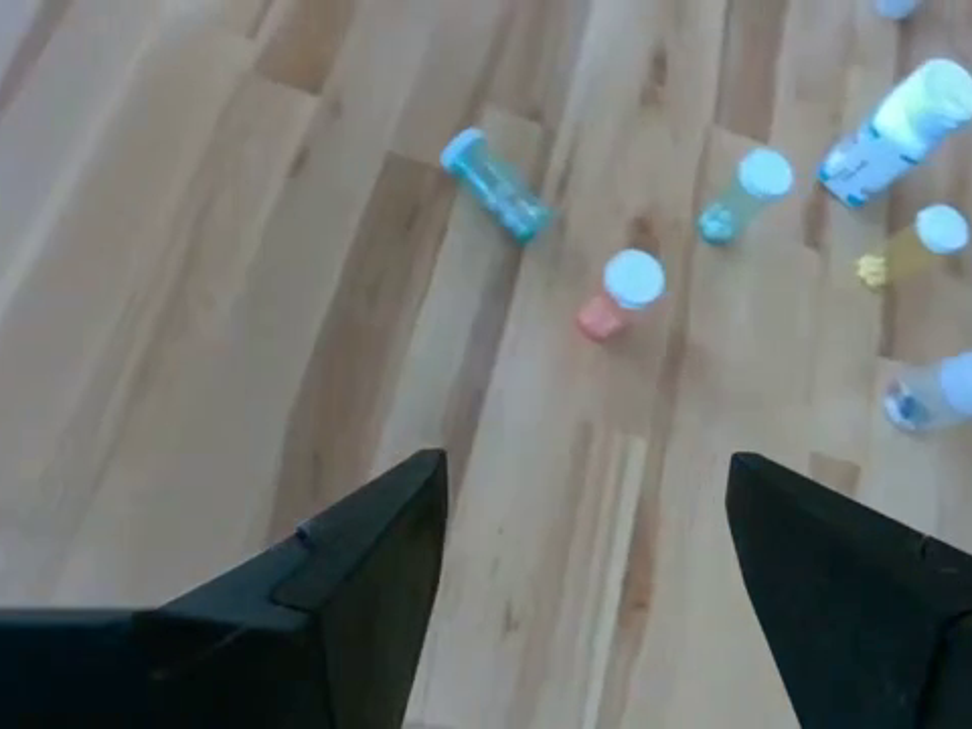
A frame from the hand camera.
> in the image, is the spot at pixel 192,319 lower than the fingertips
No
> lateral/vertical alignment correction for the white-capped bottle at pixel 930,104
Right by 19.9 cm, up by 7.1 cm
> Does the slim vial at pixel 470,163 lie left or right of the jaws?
Left
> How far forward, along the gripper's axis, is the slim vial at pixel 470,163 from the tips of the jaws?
Approximately 27.0 cm
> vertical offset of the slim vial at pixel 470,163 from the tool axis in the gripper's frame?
Up by 4.0 cm
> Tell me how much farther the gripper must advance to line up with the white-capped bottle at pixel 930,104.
Approximately 28.3 cm
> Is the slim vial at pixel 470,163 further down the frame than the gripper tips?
No
